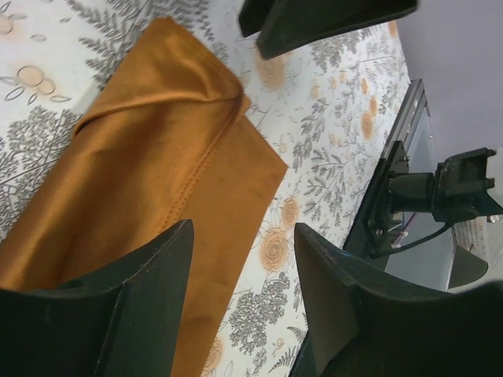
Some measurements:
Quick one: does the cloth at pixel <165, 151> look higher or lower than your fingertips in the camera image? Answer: higher
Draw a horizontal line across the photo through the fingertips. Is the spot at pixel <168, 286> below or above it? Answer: below
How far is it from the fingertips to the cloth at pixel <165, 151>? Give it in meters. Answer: about 0.075 m
